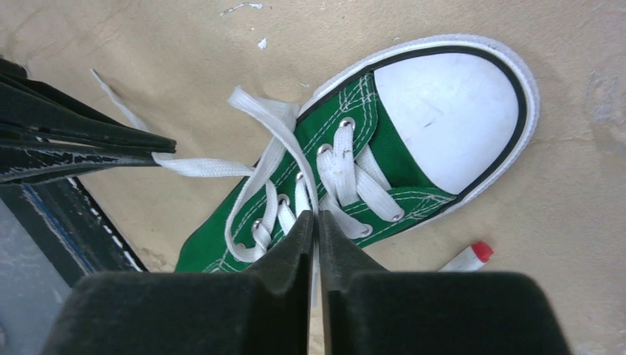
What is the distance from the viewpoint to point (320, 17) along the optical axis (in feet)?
0.592

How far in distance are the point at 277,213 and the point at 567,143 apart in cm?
15.0

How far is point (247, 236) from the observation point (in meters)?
0.171

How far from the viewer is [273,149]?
0.163m

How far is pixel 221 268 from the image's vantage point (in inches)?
7.36

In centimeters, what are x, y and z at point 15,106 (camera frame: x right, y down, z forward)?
(-11.5, -2.9, 12.0)

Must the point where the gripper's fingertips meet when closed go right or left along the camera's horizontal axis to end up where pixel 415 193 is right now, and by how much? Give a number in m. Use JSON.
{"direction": "right", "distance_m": 0.046}

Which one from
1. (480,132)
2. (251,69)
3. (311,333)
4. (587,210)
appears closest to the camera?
(311,333)

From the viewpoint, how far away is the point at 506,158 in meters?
0.139

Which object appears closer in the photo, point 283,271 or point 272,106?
point 283,271

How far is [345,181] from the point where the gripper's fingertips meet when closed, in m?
0.021

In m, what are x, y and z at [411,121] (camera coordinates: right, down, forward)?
(0.041, -0.027, 0.142)

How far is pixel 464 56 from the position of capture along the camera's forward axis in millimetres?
133

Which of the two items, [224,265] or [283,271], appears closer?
[283,271]

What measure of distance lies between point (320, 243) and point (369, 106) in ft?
0.247

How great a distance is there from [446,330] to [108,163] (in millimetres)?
160

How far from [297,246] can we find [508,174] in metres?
0.136

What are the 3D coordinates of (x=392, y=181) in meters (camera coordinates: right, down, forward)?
(0.035, -0.001, 0.152)

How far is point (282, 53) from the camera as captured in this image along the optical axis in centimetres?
19.5

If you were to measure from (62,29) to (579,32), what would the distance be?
1.114 feet

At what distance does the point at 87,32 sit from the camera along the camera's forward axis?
24.1 cm

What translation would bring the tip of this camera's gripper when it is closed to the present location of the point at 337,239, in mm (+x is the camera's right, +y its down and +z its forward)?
(8, 3, -46)

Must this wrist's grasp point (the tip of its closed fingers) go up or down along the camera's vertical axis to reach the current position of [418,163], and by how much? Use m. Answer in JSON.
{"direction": "up", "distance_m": 0.024}

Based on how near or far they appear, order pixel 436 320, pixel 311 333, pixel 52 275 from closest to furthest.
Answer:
pixel 436 320 → pixel 311 333 → pixel 52 275

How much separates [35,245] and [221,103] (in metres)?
0.299

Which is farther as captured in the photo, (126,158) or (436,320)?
(126,158)

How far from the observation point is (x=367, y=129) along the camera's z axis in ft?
0.489
